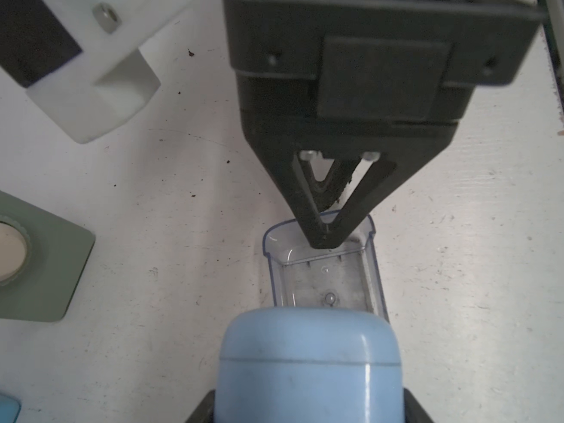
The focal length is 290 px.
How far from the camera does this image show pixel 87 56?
90 mm

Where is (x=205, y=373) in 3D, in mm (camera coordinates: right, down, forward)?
(-42, 84, 155)

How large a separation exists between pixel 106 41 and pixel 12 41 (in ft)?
0.09

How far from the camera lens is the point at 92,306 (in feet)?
0.60

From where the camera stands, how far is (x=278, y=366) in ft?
0.23

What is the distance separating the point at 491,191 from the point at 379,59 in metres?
0.14

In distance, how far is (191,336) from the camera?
0.539ft

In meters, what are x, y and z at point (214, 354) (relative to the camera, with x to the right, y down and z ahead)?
(-0.037, 0.076, 0.158)

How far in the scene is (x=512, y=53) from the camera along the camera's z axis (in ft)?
0.21

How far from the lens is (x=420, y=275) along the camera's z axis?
0.15 m

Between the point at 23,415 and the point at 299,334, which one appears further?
the point at 23,415

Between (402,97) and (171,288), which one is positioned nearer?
(402,97)

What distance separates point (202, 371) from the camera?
156 mm

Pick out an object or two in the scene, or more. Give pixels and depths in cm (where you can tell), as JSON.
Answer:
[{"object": "clear tray", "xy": [325, 277]}, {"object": "light blue pencil sharpener", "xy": [306, 348], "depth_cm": 7.0}]

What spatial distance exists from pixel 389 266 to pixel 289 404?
11.0 cm

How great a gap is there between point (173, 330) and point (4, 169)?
203 mm

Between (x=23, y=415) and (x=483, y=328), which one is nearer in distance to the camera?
(x=483, y=328)

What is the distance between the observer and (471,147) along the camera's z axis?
175 millimetres
